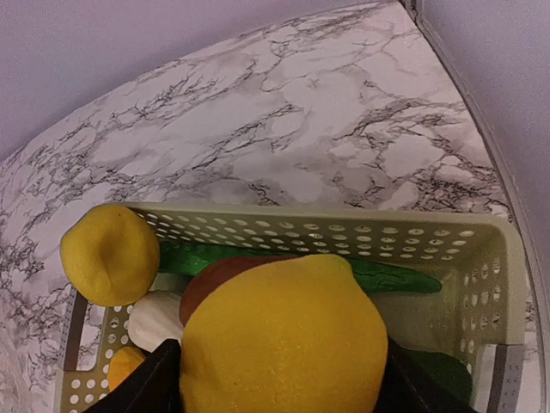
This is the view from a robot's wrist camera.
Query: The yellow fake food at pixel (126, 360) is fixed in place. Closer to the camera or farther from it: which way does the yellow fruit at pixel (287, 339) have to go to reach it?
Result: farther
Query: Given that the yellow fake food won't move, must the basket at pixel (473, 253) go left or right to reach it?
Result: left
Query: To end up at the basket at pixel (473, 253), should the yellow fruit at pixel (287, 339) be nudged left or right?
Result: right
